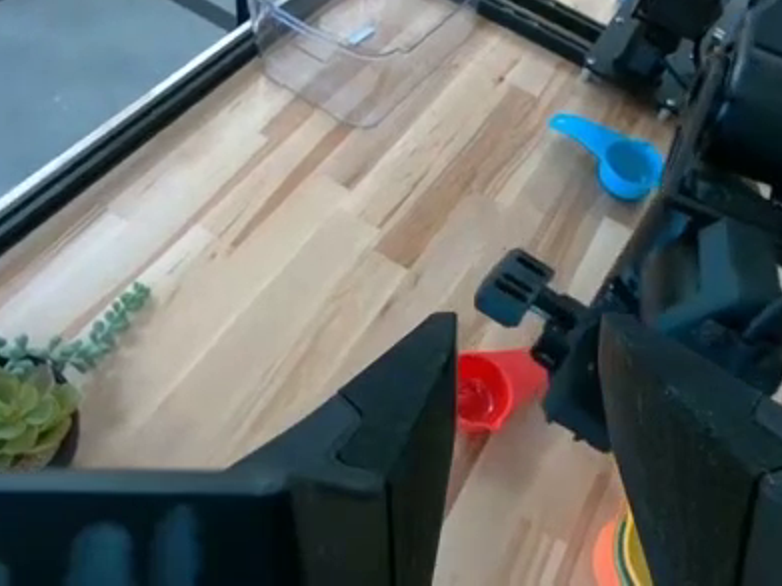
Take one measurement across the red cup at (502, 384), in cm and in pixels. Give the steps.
Actual span ≈ 5.8 cm
Edge pixels: (502, 351), (502, 423)
Span in the image = 423 - 351 = 72 px
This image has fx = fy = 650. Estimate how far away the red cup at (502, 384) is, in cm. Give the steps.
Distance from the camera = focal length * actual span / span in the image = 650 * 5.8 / 72 = 52.4 cm
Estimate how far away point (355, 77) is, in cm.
63.7
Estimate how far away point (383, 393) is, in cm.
7.5
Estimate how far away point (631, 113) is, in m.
0.78
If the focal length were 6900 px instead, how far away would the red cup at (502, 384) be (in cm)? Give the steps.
Distance from the camera = focal length * actual span / span in the image = 6900 * 5.8 / 72 = 555.8 cm
